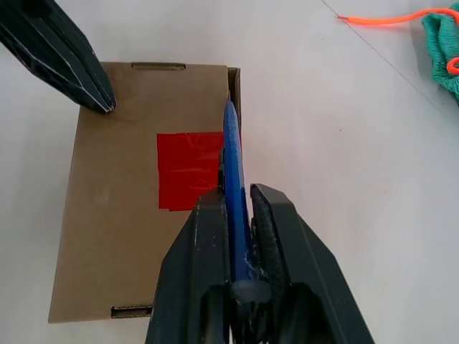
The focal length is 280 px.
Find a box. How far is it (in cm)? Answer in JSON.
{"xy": [117, 238], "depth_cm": 12.4}
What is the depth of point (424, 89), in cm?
26.1
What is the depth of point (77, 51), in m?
0.132
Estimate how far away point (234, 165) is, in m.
0.090
